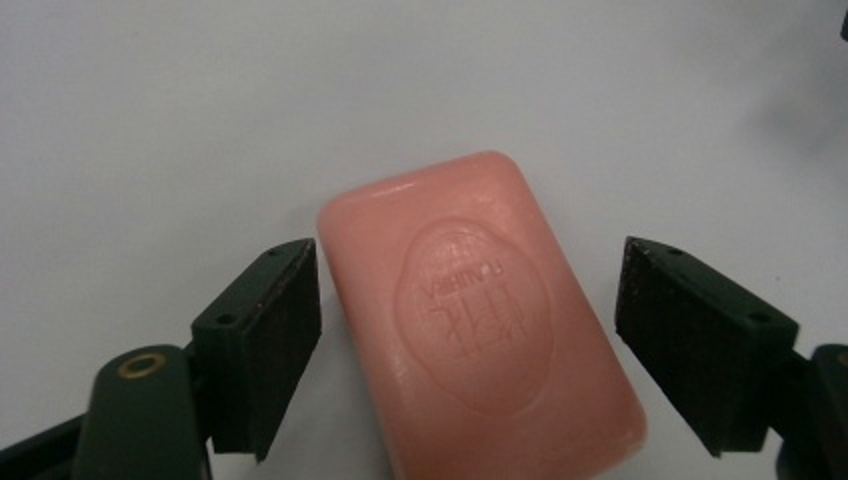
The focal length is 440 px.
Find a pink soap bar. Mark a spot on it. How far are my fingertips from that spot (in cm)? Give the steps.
Where the fingertips would meet: pixel (461, 269), depth ~ 11.4 cm
Pink soap bar: pixel (505, 399), depth ~ 8.6 cm
Forward = object depth - fingertip depth = 8.6 - 11.4 = -2.8 cm
Right of the fingertips ~ 0.6 cm
Down from the fingertips ~ 2.4 cm
Straight-line distance = sqrt(forward**2 + right**2 + down**2) = sqrt((-2.8)**2 + 0.6**2 + 2.4**2) = 3.7 cm
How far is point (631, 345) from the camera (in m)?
0.092
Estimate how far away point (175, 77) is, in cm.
14.5
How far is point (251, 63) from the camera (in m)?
0.148
